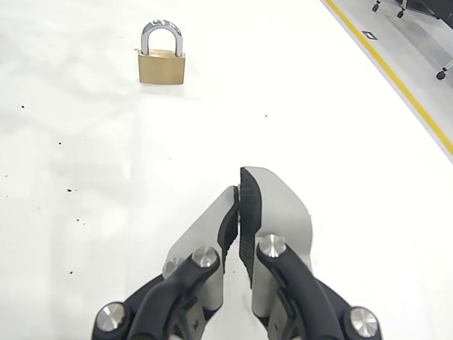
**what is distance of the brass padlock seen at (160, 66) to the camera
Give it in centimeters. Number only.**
25.4

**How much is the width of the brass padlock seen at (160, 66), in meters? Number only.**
0.041

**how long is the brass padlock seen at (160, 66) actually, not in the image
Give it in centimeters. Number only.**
6.0

